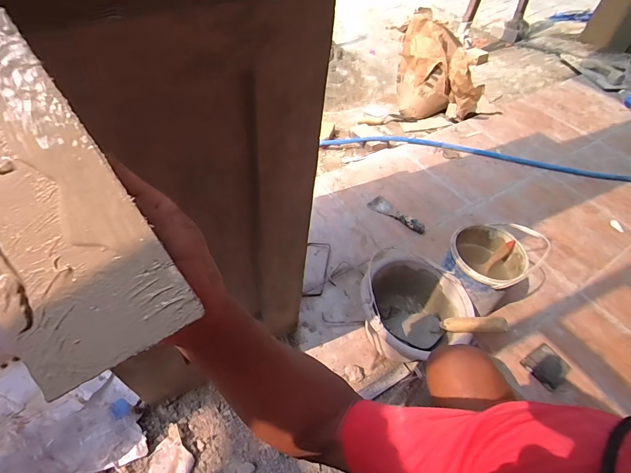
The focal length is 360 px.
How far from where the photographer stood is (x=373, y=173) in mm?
1265

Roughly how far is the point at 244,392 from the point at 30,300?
0.189m

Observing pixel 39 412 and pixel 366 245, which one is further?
pixel 366 245

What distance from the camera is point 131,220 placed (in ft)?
0.550

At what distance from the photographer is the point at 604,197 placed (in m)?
1.174

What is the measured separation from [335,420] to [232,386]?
4.69 inches

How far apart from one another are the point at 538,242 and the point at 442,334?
45.0 cm

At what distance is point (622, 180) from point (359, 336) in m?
1.131

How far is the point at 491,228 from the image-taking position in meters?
0.888

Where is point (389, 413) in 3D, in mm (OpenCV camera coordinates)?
(69, 164, 335)

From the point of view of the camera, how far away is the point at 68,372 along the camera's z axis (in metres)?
0.173

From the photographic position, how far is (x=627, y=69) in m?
1.688

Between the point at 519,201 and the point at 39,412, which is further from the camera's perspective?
the point at 519,201

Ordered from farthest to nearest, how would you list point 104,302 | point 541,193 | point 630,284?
point 541,193 → point 630,284 → point 104,302

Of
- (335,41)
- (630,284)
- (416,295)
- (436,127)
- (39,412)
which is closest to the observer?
(39,412)

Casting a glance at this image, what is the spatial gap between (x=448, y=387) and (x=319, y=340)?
0.405 meters

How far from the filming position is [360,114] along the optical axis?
1607 millimetres

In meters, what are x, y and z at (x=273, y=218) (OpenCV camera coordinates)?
(-0.061, -0.026, 0.527)

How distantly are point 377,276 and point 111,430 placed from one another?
0.611 meters

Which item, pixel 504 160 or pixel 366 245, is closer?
pixel 366 245

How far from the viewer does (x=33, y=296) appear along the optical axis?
0.555 ft

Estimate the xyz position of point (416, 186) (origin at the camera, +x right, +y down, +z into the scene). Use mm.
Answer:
(328, -163, 1174)

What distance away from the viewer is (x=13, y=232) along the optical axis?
16.6 cm
